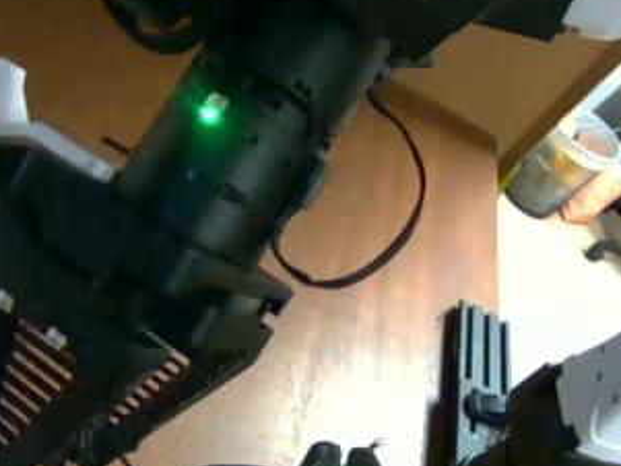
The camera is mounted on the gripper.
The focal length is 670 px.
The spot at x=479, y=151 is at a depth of 89.3 cm.
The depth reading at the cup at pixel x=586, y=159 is 224.1 cm.
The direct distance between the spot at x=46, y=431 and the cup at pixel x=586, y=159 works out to 230.5 cm.
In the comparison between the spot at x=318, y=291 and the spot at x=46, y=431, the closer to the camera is the spot at x=46, y=431.
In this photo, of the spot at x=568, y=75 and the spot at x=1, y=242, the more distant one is the spot at x=568, y=75.
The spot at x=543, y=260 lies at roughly 220.9 cm from the camera.
